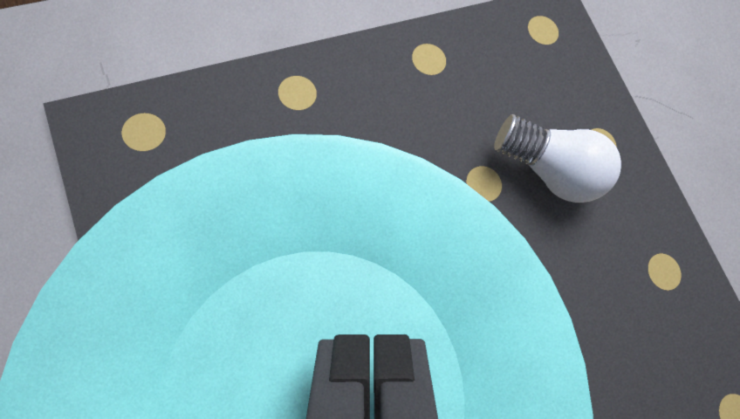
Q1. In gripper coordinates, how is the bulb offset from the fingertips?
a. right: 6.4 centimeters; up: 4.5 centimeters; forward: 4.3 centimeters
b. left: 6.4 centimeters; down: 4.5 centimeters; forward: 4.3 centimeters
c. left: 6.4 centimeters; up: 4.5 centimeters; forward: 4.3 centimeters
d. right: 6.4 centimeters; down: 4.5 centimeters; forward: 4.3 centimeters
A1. a.

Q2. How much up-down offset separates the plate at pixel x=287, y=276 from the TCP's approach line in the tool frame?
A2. up: 1.3 centimeters

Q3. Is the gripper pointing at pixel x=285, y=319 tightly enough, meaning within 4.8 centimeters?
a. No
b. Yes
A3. b.

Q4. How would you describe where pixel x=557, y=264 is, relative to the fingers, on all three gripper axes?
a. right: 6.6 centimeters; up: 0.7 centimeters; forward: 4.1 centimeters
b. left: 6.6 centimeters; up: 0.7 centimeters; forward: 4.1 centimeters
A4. a.

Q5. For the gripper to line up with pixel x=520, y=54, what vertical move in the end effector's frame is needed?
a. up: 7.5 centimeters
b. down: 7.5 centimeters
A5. a.

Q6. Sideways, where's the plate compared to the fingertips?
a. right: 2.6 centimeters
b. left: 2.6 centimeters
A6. b.

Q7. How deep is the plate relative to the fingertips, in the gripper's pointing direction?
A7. 2.1 centimeters

